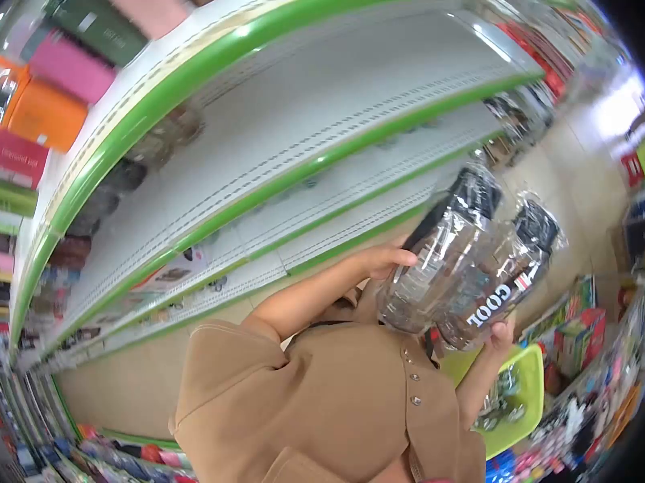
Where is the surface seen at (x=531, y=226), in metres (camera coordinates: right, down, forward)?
(0.257, -0.018, 0.220)

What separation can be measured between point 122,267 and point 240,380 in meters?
0.64

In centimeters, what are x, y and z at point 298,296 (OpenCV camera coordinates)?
(-3.5, 8.4, 37.4)

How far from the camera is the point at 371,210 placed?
1199 mm

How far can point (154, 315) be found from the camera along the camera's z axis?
123.3 cm

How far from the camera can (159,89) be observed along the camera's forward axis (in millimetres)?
161

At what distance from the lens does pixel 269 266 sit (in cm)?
124.9

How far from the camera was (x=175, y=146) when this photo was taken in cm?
52.7

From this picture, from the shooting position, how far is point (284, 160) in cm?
47.9

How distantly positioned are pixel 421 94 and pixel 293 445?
23.87 inches

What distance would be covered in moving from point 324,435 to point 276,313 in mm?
237

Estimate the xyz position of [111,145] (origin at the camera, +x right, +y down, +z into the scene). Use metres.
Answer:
(-0.222, -0.105, 0.177)

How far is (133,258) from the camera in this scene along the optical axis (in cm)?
53.3

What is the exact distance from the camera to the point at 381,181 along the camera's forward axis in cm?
85.1

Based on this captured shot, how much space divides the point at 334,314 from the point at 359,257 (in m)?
0.16

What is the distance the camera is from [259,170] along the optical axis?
0.49 metres
